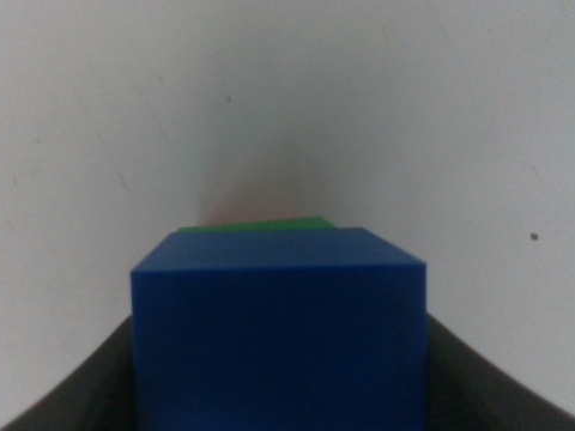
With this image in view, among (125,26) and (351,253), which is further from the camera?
(125,26)

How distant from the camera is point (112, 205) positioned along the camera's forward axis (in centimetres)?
23.1

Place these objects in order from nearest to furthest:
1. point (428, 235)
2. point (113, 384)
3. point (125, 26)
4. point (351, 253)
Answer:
point (113, 384) < point (351, 253) < point (125, 26) < point (428, 235)

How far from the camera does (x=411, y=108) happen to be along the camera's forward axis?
238 millimetres

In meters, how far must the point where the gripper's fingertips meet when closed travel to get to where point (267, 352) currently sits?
0.021

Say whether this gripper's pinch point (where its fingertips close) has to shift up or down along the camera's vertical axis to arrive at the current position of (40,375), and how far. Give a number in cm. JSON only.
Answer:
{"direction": "down", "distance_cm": 4.2}

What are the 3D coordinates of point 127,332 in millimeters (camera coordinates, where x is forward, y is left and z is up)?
(103, 31, -23)

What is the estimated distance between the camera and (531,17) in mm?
238

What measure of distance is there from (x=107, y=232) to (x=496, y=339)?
0.593 feet

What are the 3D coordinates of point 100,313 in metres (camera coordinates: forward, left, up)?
(0.237, 0.083, -0.043)

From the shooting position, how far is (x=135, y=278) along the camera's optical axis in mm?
96

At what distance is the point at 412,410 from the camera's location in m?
0.102

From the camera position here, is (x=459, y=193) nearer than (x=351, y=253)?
No

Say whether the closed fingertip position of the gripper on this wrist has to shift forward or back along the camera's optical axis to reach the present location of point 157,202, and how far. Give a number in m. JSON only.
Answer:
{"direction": "forward", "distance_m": 0.113}

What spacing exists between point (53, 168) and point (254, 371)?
0.167m

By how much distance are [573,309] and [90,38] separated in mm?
243

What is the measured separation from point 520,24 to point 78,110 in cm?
19.2

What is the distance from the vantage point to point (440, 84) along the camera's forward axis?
9.37 inches

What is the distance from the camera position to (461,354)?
0.095m

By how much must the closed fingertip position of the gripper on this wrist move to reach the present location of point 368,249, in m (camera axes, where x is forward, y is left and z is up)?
(0.001, -0.019, 0.022)

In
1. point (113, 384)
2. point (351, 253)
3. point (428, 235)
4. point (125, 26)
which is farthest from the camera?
point (428, 235)

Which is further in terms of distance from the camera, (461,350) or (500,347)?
(500,347)

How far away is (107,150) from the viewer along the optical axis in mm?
228

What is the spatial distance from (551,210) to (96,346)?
0.211 metres

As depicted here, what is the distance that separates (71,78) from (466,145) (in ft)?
0.563

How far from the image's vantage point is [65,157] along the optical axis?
0.228m

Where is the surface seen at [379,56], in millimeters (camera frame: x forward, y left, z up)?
(235, -39, 68)
